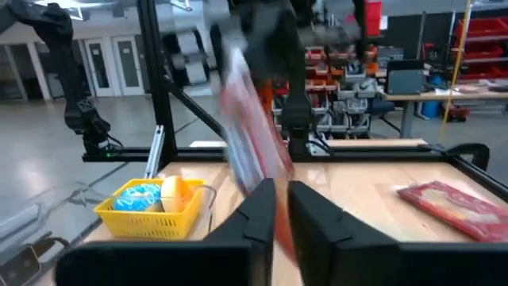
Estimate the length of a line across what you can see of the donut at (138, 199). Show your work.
Physical size: about 7.1 cm
Edge pixels: (117, 197), (159, 197)
Apparent size = 159 - 117 = 42 px
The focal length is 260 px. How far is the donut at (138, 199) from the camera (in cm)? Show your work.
Distance = focal length * physical size / apparent size = 260 * 7.1 / 42 = 44.0 cm
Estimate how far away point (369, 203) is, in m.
0.472
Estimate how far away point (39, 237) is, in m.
0.353
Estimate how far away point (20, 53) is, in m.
4.314
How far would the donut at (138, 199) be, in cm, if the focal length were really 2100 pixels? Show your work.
Distance = focal length * physical size / apparent size = 2100 * 7.1 / 42 = 355.0 cm
